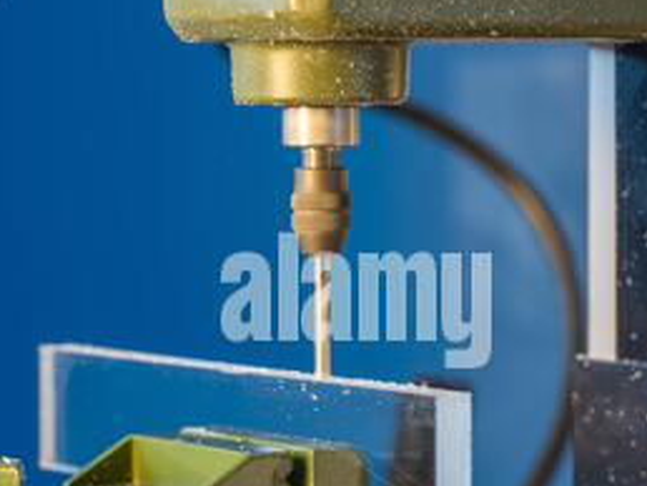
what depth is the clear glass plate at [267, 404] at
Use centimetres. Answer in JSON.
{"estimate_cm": 59.7}
